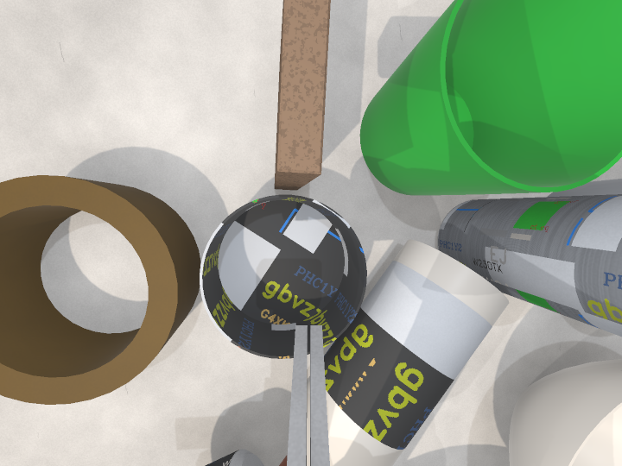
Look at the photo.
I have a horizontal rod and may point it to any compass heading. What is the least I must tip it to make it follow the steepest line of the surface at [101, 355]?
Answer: ~90°
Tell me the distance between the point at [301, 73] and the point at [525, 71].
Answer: ~12 centimetres
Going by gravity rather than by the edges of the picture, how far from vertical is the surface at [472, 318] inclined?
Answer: ~85°
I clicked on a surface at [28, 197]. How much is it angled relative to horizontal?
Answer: ~0°
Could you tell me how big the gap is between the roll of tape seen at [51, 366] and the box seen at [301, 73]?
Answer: ~6 centimetres
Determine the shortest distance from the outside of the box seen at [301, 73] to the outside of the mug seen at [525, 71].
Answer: ~4 centimetres
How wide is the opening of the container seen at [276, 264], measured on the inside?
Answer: ~8 centimetres
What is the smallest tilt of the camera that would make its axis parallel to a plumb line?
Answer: ~9°
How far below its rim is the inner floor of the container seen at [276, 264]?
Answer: ~4 centimetres
